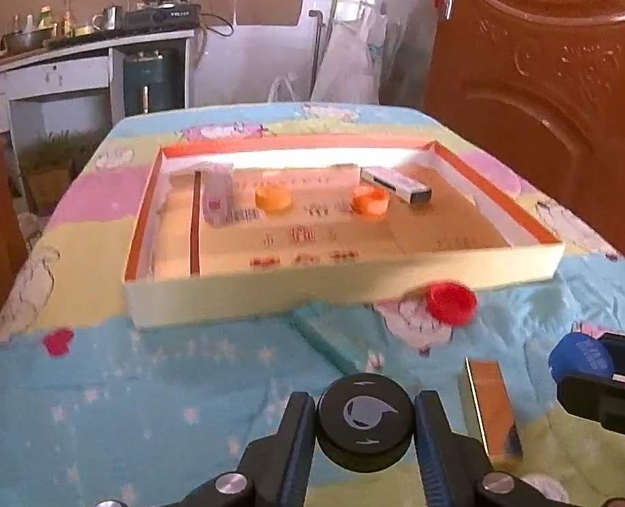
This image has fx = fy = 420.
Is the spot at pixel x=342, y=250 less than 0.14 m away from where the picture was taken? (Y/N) N
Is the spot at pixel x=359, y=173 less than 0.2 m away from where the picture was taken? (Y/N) N
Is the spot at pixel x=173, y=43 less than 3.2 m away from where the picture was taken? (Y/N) Y
